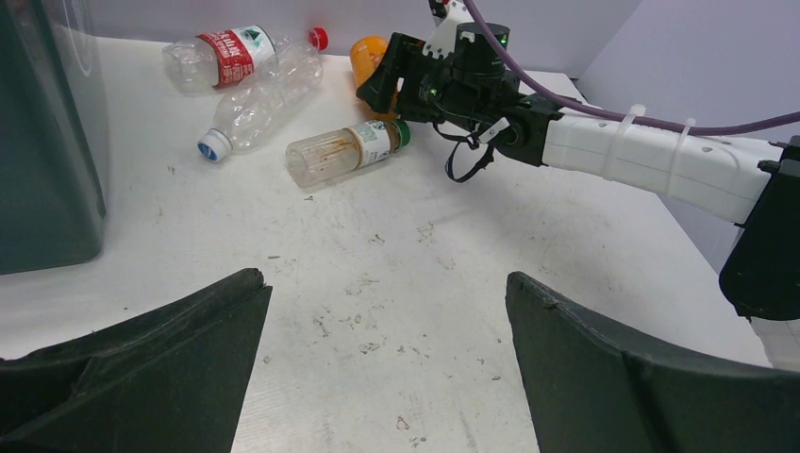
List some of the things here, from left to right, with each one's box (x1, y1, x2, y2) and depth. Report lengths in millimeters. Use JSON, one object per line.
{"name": "dark green plastic bin", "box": [0, 0, 108, 274], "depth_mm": 247}
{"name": "clear plastic bottle", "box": [162, 25, 328, 94], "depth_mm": 497}
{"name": "clear plastic bottle", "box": [198, 42, 323, 162], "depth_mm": 487}
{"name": "clear plastic bottle", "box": [286, 120, 410, 188], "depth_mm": 470}

